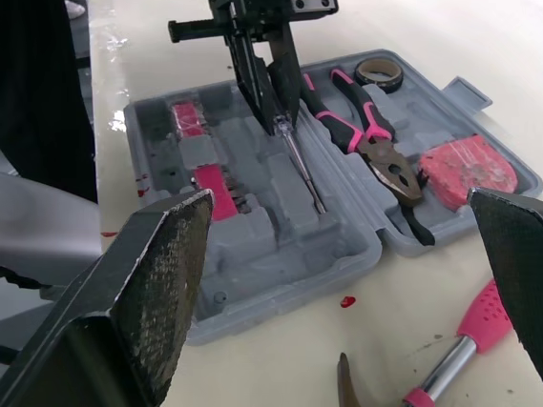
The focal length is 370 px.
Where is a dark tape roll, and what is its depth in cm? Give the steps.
Location: (382, 83)
Edge pixels: (356, 65), (401, 79)
Apparent size = √((401 − 356)² + (79 − 65)²) = 47 px
Physical size ≈ 4.3 cm
Depth = focal length × physical size / apparent size = 370 × 4.3 / 47 = 33.9 cm
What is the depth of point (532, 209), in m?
0.075
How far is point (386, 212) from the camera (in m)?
0.229
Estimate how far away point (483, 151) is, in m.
0.258
